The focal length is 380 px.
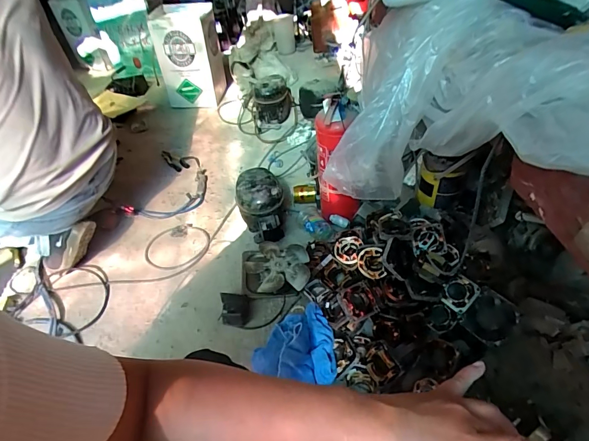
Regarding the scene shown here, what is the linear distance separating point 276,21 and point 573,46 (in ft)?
6.604

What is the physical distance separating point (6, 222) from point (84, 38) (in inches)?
57.55

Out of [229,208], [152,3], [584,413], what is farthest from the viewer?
[152,3]

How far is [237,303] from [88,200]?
51.6cm

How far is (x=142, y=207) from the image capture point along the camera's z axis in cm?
135.5

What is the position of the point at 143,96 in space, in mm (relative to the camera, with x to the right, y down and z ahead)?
(-732, -604, 1847)

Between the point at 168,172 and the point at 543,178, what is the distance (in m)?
1.338

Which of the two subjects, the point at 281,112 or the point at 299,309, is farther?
the point at 281,112

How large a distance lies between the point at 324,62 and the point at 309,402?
225.5 cm

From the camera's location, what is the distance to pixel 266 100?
5.300 ft

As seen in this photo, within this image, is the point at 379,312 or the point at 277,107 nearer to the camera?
the point at 379,312

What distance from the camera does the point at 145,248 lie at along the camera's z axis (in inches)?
47.71

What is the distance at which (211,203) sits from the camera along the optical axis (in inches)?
54.11

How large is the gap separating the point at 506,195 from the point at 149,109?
1549 mm

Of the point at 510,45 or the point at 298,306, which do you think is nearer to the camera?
the point at 510,45

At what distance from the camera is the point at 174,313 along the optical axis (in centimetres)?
104.5

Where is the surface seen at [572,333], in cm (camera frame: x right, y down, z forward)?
(61.4, 24.9, 84.0)

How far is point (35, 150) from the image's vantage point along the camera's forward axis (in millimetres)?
887

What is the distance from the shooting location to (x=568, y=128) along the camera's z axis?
0.339 metres

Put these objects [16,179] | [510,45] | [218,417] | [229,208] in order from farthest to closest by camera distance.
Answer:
[229,208]
[16,179]
[510,45]
[218,417]

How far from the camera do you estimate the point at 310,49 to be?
7.640ft

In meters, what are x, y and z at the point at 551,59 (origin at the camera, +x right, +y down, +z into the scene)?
(0.257, -0.161, 0.380)

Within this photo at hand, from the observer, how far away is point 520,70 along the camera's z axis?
393 millimetres
